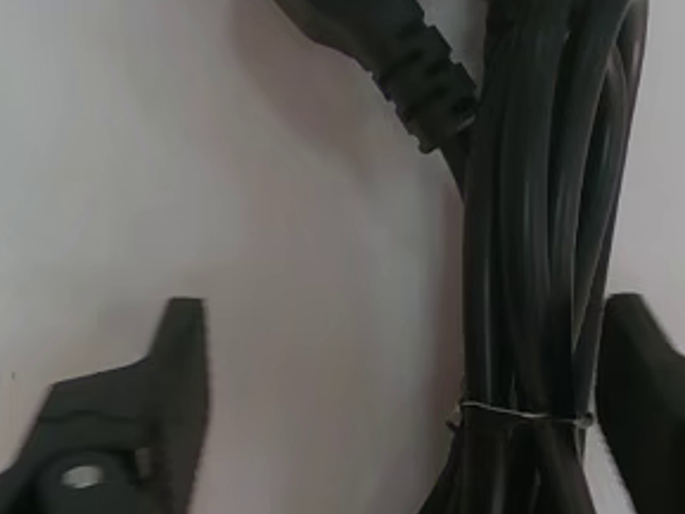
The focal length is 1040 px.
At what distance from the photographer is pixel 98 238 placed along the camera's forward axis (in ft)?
0.55

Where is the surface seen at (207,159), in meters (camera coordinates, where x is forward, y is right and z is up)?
(0.172, -0.022, 0.016)

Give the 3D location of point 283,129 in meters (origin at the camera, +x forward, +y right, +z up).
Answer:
(0.176, -0.010, 0.021)

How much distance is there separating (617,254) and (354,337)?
50mm

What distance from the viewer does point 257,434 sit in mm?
171

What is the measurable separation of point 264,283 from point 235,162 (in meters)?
0.02

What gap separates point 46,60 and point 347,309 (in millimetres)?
63

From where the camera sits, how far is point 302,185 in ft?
0.58

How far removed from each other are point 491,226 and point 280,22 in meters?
0.05

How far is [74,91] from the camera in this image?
0.549 feet

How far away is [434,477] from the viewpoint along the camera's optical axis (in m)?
0.18

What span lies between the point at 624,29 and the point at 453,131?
3.1 centimetres

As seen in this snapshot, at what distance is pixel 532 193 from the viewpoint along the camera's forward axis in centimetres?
15.4

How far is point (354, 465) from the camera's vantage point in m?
0.17

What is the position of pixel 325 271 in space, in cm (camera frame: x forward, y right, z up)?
(17.6, -0.3, -0.3)

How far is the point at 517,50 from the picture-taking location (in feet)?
0.52

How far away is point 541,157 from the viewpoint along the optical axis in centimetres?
15.5
